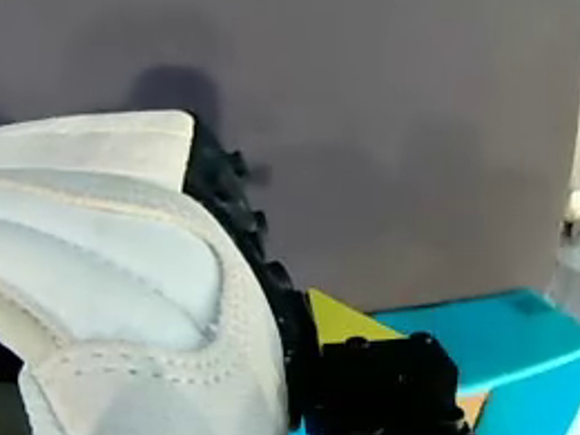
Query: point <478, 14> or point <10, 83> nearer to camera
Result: point <10, 83>
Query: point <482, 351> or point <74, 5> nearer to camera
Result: point <74, 5>
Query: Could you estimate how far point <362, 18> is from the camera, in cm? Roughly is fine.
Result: 36
